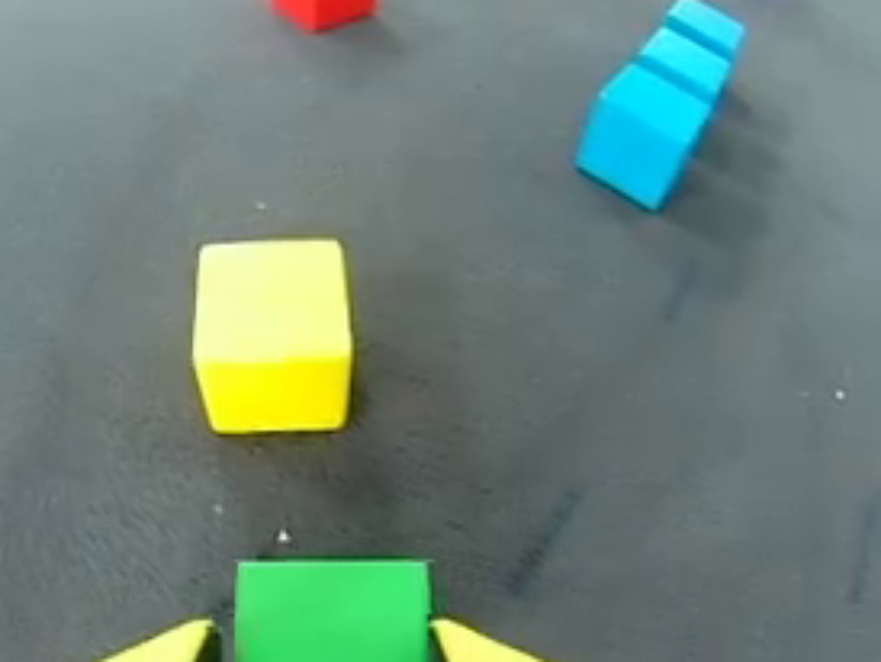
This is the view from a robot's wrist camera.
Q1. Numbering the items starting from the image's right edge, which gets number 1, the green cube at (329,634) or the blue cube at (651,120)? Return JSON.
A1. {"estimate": "the blue cube"}

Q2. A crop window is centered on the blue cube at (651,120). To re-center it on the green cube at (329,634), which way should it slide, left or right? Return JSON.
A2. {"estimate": "left"}

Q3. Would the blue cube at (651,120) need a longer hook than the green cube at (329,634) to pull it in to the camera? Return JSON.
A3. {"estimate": "yes"}

